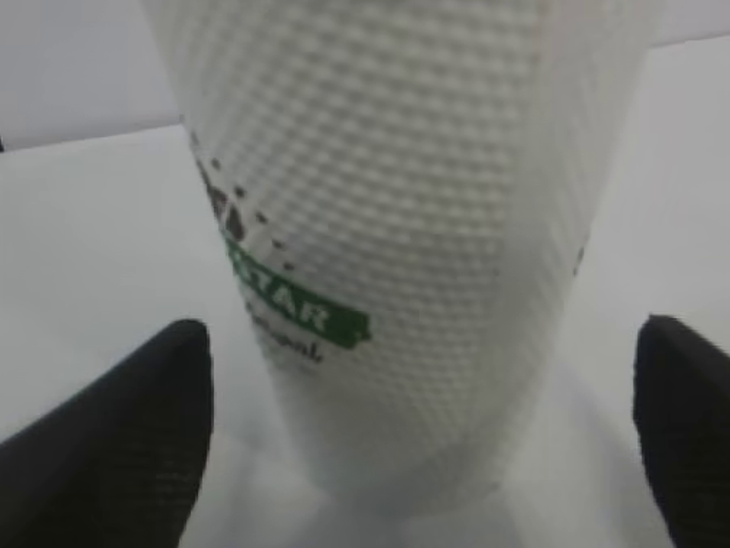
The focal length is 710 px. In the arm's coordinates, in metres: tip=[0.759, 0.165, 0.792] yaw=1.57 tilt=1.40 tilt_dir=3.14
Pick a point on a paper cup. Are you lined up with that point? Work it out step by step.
Paper cup: at (402, 44)
Spot straight below the gripper: (424, 371)
Gap right in the image ≈ -0.006 m
Gap up in the image ≈ -0.013 m (as if seen from straight overhead; perspective puts the point's pixel above the landing spot)
Image right, in the arm's axes = (cos(yaw), sin(yaw)) = (cos(1.57), sin(1.57)) = (0.001, 1.000)
Image up, in the arm's axes = (-sin(yaw), cos(yaw)) = (-1.000, 0.001)
Move = gap right * image right + gap up * image up = -0.006 * (0.001, 1.000) + (-0.013) * (-1.000, 0.001) = (0.013, -0.006) m
Target = tip + move = (0.759, 0.165) + (0.013, -0.006) = (0.772, 0.159) m
Length of the move = sqrt(0.013^2 + (-0.006)^2) = 0.014 m
Lined up (within 0.02 m)? 0.014 < 0.02, so yes
